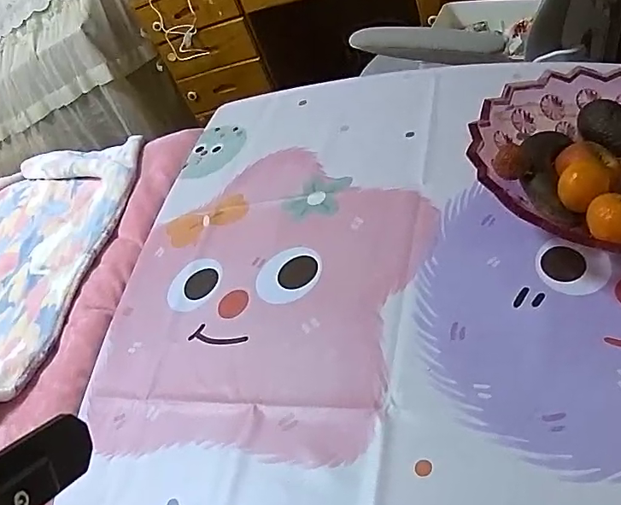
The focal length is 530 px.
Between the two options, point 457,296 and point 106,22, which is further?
point 106,22

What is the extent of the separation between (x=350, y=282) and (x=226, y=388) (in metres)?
0.145

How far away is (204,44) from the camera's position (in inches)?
61.26

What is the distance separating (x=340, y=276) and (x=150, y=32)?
4.610 ft

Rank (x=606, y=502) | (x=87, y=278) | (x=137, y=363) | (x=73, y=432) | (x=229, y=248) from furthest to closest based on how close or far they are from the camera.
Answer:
(x=87, y=278) > (x=229, y=248) > (x=137, y=363) > (x=606, y=502) > (x=73, y=432)

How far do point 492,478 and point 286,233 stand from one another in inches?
12.80

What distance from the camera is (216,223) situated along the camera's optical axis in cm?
60.5

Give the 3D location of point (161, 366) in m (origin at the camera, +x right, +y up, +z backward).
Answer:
(-0.148, -0.104, -0.490)

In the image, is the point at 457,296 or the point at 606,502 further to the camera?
the point at 457,296

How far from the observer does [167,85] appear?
69.72 inches

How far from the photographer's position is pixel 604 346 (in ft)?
1.132

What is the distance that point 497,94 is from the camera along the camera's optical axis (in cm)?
60.4

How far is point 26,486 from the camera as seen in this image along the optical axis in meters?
0.107

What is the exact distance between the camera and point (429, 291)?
435mm

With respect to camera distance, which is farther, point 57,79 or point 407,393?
point 57,79

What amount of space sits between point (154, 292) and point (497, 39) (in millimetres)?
579

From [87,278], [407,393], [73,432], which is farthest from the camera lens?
[87,278]

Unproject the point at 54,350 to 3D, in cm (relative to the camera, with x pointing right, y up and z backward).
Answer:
(-42.9, -13.3, -78.4)

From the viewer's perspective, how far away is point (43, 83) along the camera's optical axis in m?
1.625

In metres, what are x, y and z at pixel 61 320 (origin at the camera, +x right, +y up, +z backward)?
(-0.424, -0.087, -0.811)

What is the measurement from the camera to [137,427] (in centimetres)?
45.2

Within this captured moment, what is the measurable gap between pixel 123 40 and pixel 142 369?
146.5 centimetres

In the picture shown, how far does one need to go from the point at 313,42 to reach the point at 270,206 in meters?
1.249
